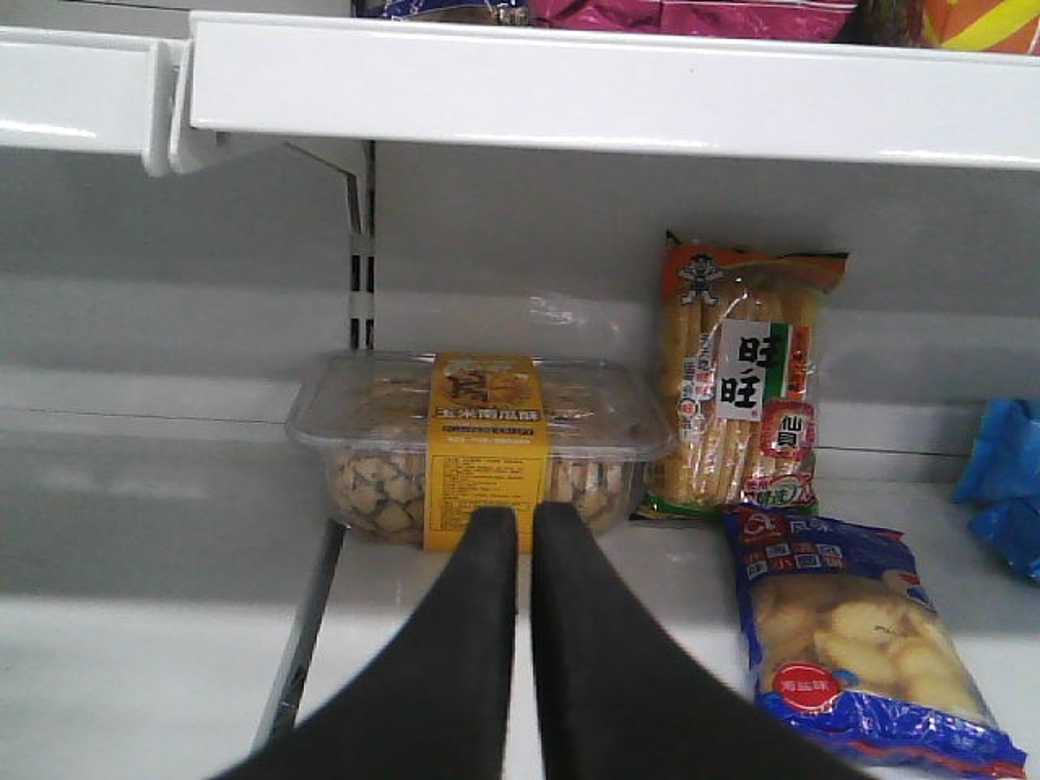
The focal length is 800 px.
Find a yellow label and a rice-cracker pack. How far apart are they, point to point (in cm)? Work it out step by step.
Yellow label: at (483, 441), depth ≈ 47.4 cm
Rice-cracker pack: at (743, 382), depth ≈ 55.9 cm
Difference in the image plane ≈ 18.0 cm
Depth difference = 55.9 - 47.4 = 8.5 cm
Total distance = √(difference in the image plane² + depth difference²) = √(18.0² + 8.5²) = 19.9 cm
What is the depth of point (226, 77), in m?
0.21
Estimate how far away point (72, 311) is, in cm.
59.9
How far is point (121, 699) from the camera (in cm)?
39.5
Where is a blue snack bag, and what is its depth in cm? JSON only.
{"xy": [853, 624], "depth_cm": 41.9}
